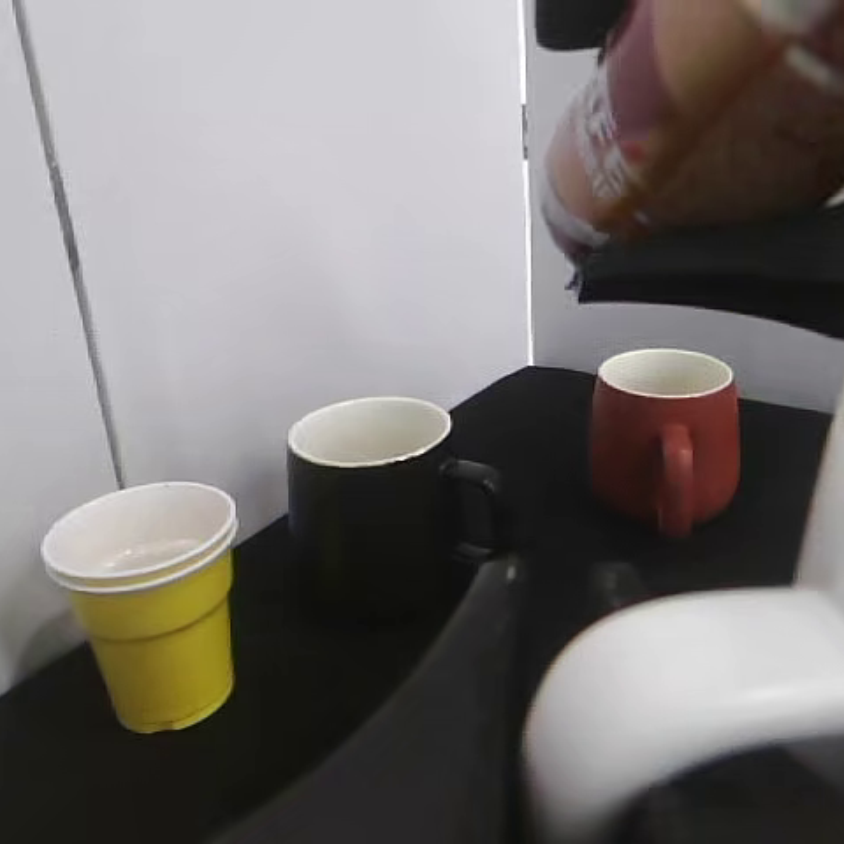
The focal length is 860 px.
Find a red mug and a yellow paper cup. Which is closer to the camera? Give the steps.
Red mug: pixel (663, 435), depth ~ 46.1 cm
Yellow paper cup: pixel (143, 600), depth ~ 32.6 cm
Depths: 32.6 < 46.1
Closer to the camera: yellow paper cup
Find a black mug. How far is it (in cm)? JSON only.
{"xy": [380, 494], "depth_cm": 39.7}
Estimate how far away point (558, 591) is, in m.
0.44
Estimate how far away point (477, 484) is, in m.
0.41
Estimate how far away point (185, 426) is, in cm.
44.5
